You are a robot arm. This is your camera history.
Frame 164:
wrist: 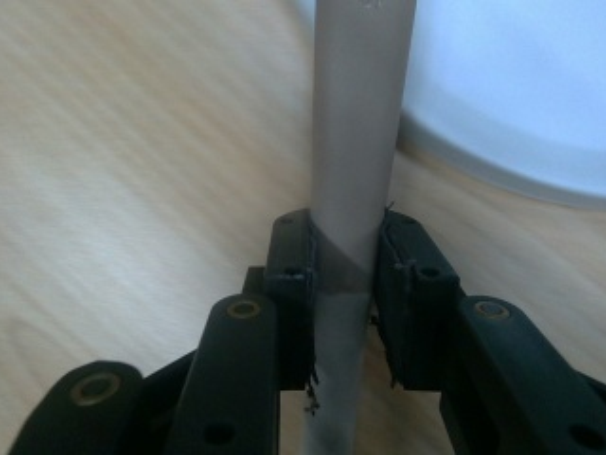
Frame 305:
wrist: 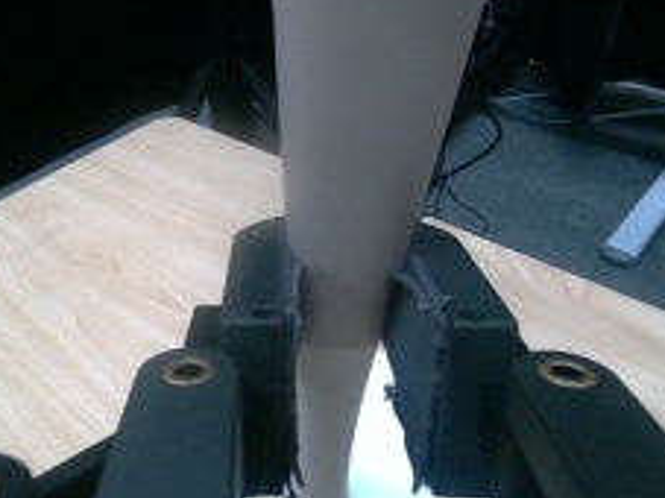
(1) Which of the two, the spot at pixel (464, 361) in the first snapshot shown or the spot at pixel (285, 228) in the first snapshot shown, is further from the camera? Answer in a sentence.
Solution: Checking the spot at pixel (464, 361) in the first snapshot shown against the spot at pixel (285, 228) in the first snapshot shown, the farther from the camera turns out to be the spot at pixel (285, 228) in the first snapshot shown.
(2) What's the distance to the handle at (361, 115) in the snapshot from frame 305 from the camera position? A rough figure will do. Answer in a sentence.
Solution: In camera coordinates, the handle at (361, 115) in the snapshot from frame 305 has a depth of 72 mm.
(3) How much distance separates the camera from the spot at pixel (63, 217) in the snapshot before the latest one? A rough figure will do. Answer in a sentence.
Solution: As far as I can tell, the spot at pixel (63, 217) in the snapshot before the latest one is 116 mm from the camera.
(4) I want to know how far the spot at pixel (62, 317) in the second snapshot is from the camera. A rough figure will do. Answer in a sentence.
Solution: The spot at pixel (62, 317) in the second snapshot is at a depth of 431 mm.
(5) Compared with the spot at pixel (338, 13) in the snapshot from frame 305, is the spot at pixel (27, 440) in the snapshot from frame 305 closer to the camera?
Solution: No.
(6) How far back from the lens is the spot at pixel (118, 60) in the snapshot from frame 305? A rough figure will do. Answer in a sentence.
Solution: Relative to the camera, the spot at pixel (118, 60) in the snapshot from frame 305 sits at a depth of 1592 mm.
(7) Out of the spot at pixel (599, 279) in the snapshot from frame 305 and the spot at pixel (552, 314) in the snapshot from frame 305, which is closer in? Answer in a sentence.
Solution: Between the spot at pixel (599, 279) in the snapshot from frame 305 and the spot at pixel (552, 314) in the snapshot from frame 305, the one closer to the camera is the spot at pixel (552, 314) in the snapshot from frame 305.
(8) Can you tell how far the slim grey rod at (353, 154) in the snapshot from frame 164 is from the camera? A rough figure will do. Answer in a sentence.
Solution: The distance between the camera and the slim grey rod at (353, 154) in the snapshot from frame 164 comes out to 74 mm.
